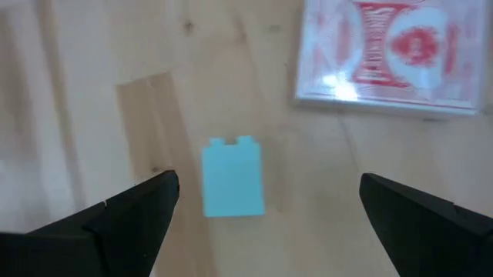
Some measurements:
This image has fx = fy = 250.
- In the wrist camera image, does the card pack need to be moved right or left to be at the pale blue block @ (233,177)?
= left
- Using the pale blue block @ (233,177) as the origin, is the card pack up or down along the image's vertical axis?
= up
- Is advancing the gripper 6 centimetres too little to take its fingertips up to the pale blue block @ (233,177)? Return a boolean.
= false
